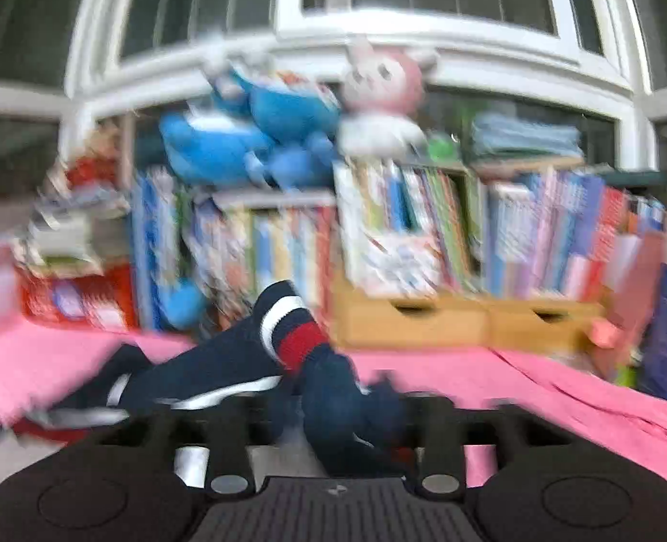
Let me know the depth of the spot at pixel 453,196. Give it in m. roughly 0.570 meters
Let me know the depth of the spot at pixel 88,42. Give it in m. roughly 0.655 meters
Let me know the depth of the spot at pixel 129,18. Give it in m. roughly 0.716 meters
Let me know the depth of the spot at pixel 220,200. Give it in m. roughly 0.565 meters
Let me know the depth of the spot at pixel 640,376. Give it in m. roughly 0.345 meters
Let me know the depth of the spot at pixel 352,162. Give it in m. roughly 0.580 meters
